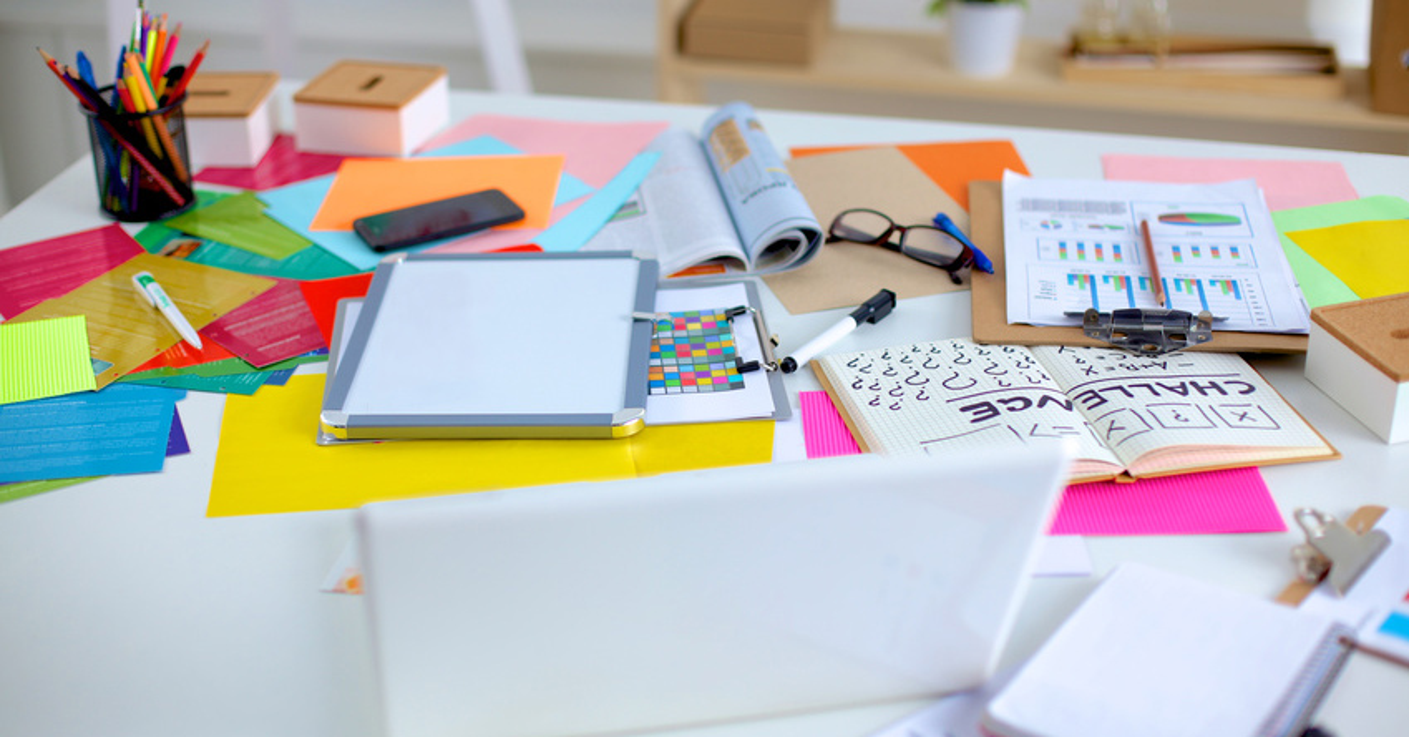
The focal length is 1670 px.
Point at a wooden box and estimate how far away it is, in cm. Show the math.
Position in the image: (1212, 67)
Opposite edges: (1062, 60), (1338, 70)
Apparent size = √((1338 - 1062)² + (70 - 60)²) = 276 px
True size ≈ 31.1 cm
Depth = focal length · true size / apparent size = 1670 · 31.1 / 276 = 188.2 cm
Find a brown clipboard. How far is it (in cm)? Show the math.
Position in the image: (1039, 334)
Opposite edges: (976, 271), (1305, 351)
Apparent size = √((1305 - 976)² + (351 - 271)²) = 339 px
True size ≈ 22.0 cm
Depth = focal length · true size / apparent size = 1670 · 22.0 / 339 = 108.4 cm
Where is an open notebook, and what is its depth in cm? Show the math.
Position in the image: (1067, 404)
Opposite edges: (823, 384), (1336, 453)
Apparent size = √((1336 - 823)² + (453 - 384)²) = 518 px
True size ≈ 30.1 cm
Depth = focal length · true size / apparent size = 1670 · 30.1 / 518 = 97.0 cm
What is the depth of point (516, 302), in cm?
106.9
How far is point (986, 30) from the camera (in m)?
1.904
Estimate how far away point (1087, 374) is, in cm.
100.3
